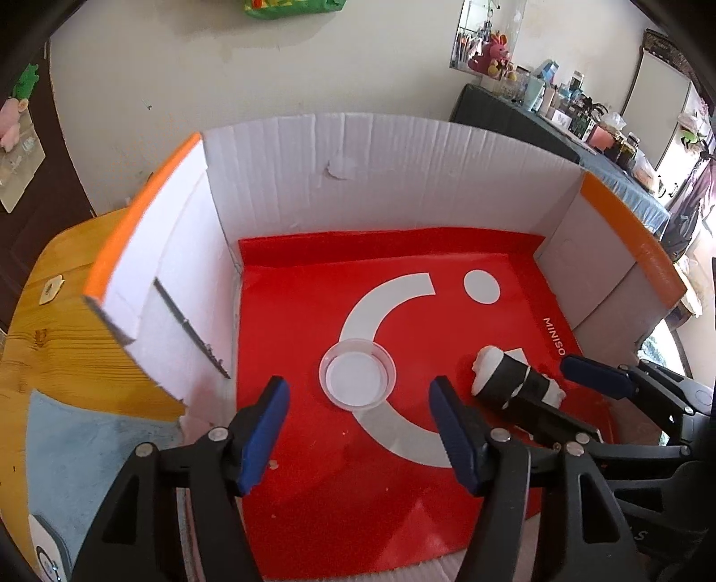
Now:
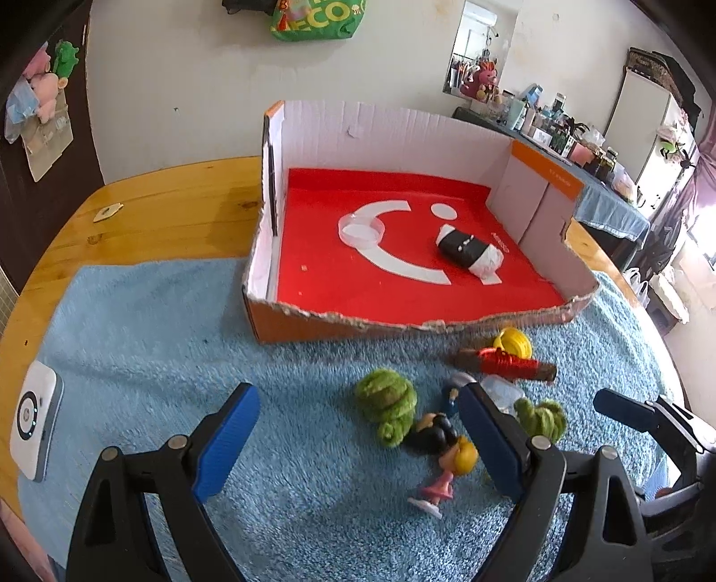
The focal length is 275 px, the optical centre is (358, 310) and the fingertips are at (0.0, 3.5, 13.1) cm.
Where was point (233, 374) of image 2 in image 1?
out of view
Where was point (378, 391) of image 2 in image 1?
out of view
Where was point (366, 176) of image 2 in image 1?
[364, 237]
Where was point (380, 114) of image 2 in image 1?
[384, 133]
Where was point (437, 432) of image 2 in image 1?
out of view
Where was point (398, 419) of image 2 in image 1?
out of view
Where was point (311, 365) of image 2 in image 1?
out of view
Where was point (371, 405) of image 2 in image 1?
out of view
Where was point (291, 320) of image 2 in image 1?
out of view
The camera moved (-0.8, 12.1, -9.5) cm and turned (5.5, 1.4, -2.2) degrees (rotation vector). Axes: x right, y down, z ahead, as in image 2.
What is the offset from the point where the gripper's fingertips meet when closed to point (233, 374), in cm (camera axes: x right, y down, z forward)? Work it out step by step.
In image 1: out of view, so can't triangulate
Depth by eye ≈ 14.1 cm
Right of the camera ≈ -7.1 cm
Down from the camera ≈ 3.6 cm
Offset = (right, down, depth) - fingertips = (-7.1, 3.6, 14.1) - (0.0, 3.5, 13.1) = (-7.1, 0.1, 1.0) cm
Is that point where the fingertips would close? no
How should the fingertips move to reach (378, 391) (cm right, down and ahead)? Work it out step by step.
In image 1: out of view, so can't triangulate
Depth by eye ≈ 12.9 cm
Right of the camera = (x - centre x) · depth / focal length = (378 - 358) · 12.9 / 275 = 0.9 cm
Down from the camera = (y - centre y) · depth / focal length = (391 - 310) · 12.9 / 275 = 3.8 cm
Offset = (right, down, depth) - fingertips = (0.9, 3.8, 12.9) - (0.0, 3.5, 13.1) = (0.9, 0.3, -0.2) cm
Is that point where the fingertips would close? yes
